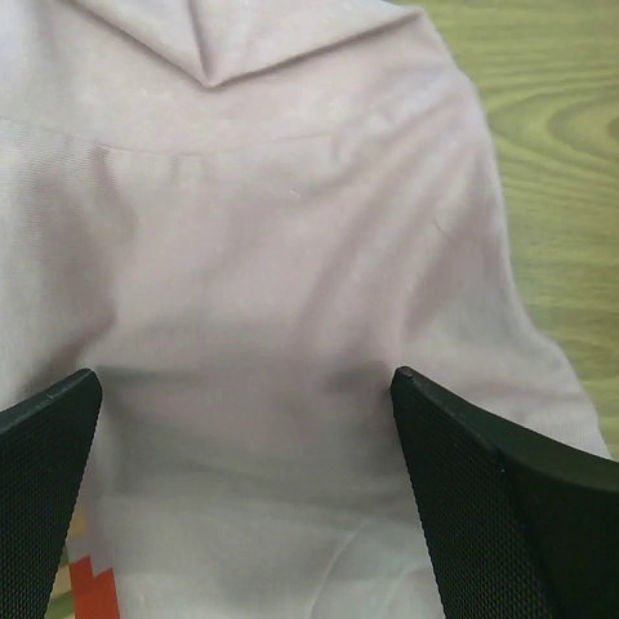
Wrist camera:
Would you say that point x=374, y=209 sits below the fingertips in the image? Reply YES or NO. NO
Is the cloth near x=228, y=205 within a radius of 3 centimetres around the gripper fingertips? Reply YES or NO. NO
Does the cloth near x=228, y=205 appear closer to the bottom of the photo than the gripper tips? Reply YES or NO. NO
